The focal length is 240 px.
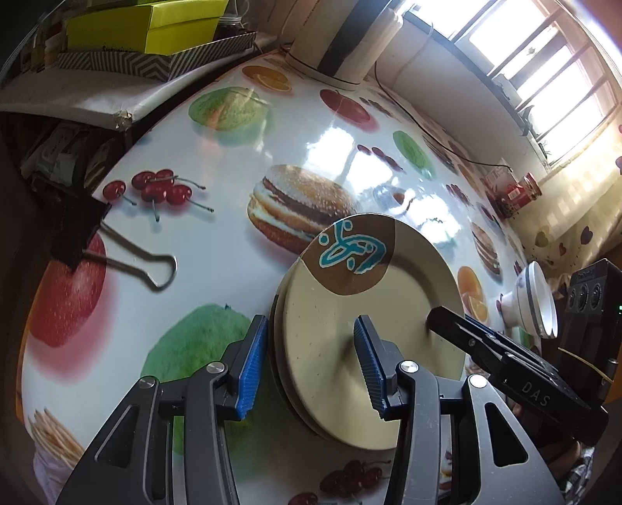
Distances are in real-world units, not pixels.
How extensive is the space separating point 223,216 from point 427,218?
22.0 cm

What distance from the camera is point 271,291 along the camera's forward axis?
0.142 metres

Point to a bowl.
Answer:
(533,307)

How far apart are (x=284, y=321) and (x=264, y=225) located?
77 mm

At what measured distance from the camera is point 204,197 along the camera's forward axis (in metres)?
0.148

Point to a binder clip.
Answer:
(97, 245)

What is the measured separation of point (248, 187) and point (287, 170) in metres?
0.040

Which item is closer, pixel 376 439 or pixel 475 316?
pixel 376 439

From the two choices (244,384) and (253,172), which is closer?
(244,384)

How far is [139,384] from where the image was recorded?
6.1 centimetres

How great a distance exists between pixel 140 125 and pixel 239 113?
11.5cm

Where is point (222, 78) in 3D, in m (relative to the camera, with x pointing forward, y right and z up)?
(0.213, -0.105, 0.220)

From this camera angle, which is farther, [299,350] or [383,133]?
[383,133]

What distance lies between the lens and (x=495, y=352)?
0.336 ft

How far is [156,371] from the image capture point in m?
0.096

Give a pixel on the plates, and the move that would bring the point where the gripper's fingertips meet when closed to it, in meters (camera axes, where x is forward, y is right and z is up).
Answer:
[406,317], offset (0.023, 0.068, -0.005)

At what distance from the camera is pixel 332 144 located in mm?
228

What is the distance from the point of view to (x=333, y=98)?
28.6 centimetres

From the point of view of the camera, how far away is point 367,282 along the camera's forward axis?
14.7 centimetres

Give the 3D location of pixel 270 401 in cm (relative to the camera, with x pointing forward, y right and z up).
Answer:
(11.5, -2.1, -7.8)
